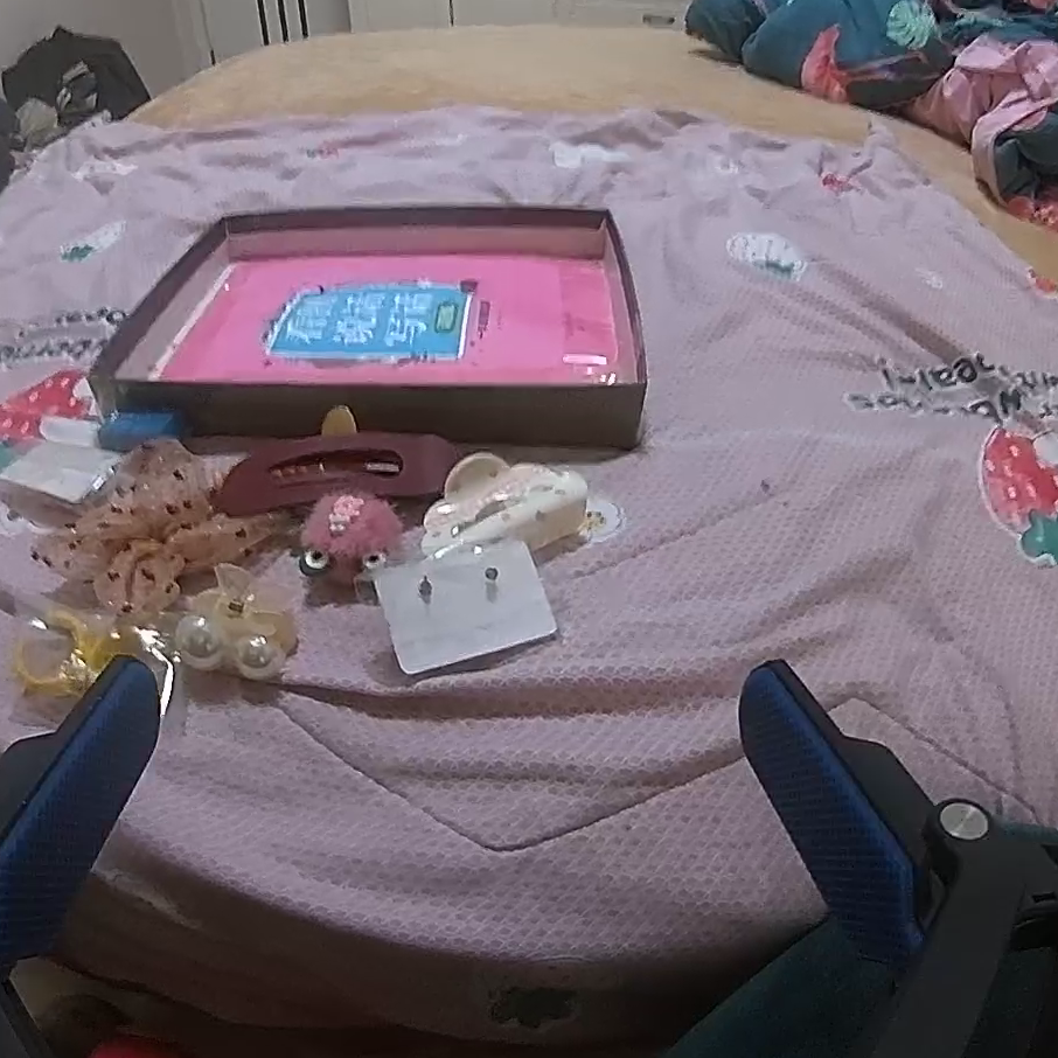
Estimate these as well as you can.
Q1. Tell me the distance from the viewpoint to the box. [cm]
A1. 44 cm.

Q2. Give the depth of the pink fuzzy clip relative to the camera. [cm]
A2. 28 cm.

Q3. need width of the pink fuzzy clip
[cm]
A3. 4 cm.

